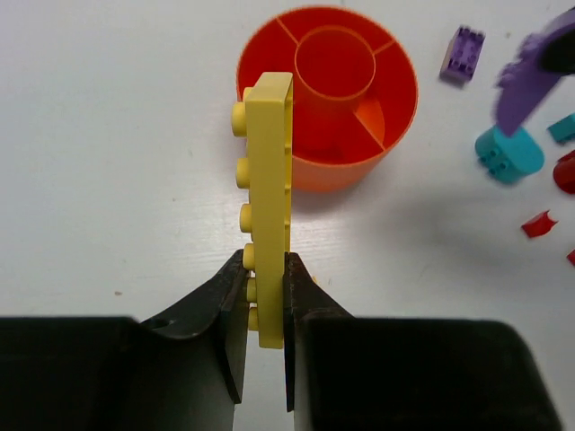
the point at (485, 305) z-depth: 35 cm.
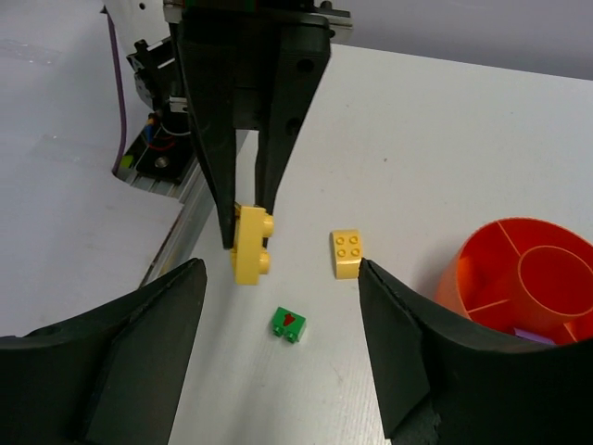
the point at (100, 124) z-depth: 57 cm.
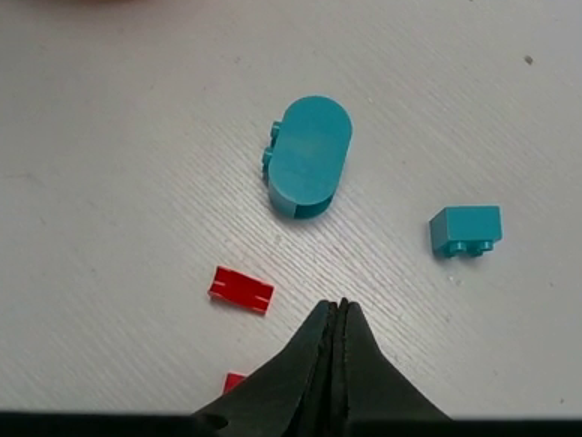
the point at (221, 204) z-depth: 34 cm.
